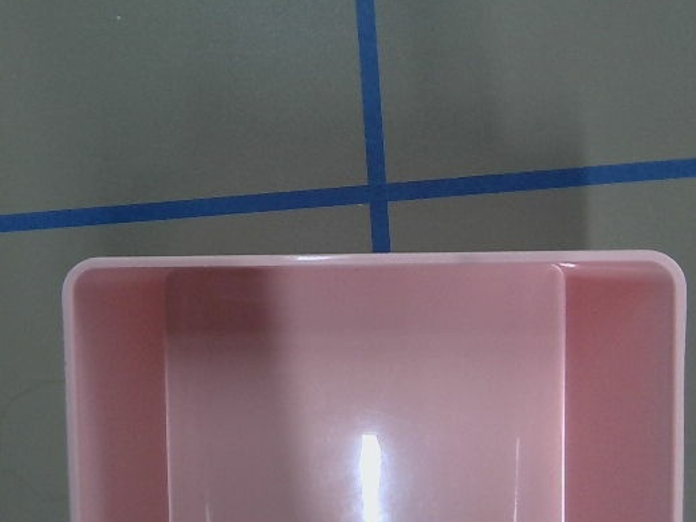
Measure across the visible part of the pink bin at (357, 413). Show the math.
True size ≈ 24.5 cm
Edges: (69, 412), (681, 412)
Apparent size = 681 - 69 = 612 px
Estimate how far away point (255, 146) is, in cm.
34.7
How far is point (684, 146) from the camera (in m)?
0.33
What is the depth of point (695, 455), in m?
0.34
